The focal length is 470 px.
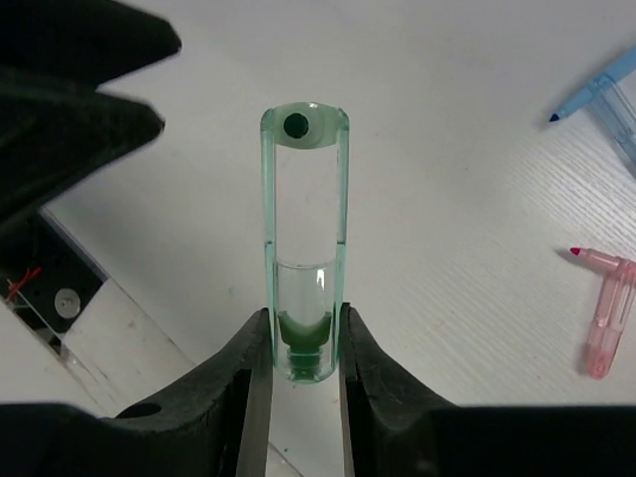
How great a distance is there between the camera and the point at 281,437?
0.395m

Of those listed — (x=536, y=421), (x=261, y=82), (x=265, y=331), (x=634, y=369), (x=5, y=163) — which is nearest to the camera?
(x=536, y=421)

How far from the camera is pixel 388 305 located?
373 millimetres

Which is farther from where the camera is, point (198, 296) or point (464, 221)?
point (198, 296)

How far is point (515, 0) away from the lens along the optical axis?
352 mm

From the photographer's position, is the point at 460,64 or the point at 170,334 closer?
the point at 460,64

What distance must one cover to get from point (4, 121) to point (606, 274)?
358 millimetres

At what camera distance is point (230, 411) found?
0.262ft

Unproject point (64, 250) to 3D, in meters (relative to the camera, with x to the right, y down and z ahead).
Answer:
(-0.247, 0.012, 0.456)

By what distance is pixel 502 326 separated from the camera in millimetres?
349

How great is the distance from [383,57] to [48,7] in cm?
25.8

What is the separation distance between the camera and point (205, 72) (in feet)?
1.385

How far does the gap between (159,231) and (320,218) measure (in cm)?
15.4

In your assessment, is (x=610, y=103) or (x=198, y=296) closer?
(x=610, y=103)

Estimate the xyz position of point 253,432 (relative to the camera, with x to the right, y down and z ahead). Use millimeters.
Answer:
(-14, 42, 99)

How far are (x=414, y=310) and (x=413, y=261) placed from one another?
0.126 feet

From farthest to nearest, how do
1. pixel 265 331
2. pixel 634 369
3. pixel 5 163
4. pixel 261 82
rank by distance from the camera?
1. pixel 261 82
2. pixel 634 369
3. pixel 5 163
4. pixel 265 331

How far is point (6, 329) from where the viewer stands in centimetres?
49.0

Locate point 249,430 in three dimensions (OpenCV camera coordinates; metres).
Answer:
(-0.014, 0.040, 0.095)

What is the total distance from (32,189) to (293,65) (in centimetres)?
27.9

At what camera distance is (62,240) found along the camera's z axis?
45.7 centimetres

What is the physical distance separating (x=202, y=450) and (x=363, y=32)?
0.380 meters

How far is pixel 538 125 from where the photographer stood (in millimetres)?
345
